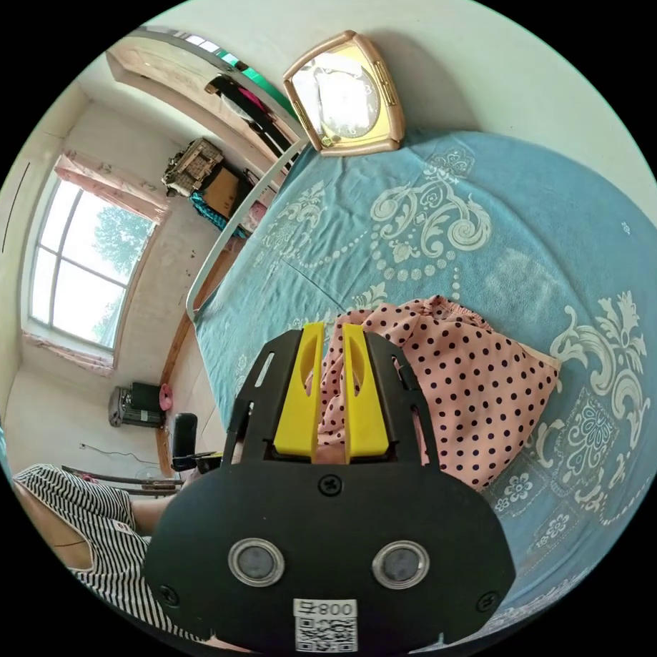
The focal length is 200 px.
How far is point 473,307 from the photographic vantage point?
25.6 cm

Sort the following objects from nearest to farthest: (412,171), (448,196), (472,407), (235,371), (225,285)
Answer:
(472,407) → (448,196) → (412,171) → (235,371) → (225,285)

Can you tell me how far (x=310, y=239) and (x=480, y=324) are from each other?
47.6 centimetres

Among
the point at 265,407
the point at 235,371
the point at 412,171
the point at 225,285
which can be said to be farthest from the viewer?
the point at 225,285

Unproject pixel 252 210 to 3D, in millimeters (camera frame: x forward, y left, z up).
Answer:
(1934, 847, 1323)

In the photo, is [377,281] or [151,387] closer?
[377,281]

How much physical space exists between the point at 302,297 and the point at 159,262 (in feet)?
10.862

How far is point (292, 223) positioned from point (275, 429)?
70.5cm

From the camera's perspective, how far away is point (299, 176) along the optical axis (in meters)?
0.725

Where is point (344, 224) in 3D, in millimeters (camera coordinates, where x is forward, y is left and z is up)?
(478, -41, 267)

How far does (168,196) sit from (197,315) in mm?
2212

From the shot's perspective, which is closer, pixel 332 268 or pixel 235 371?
pixel 332 268

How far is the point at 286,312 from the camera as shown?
50.6 centimetres

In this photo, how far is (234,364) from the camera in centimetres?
57.7

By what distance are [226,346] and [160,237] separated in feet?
9.776

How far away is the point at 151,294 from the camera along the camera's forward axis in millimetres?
2517

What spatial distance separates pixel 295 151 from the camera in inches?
27.16

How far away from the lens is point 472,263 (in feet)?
0.887

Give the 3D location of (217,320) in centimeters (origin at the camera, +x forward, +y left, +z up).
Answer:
(74.4, 45.1, 3.3)

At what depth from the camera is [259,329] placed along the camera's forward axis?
555 mm

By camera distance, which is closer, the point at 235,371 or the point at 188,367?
the point at 235,371

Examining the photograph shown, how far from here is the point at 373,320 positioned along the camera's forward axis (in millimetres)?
300

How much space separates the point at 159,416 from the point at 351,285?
4675 millimetres
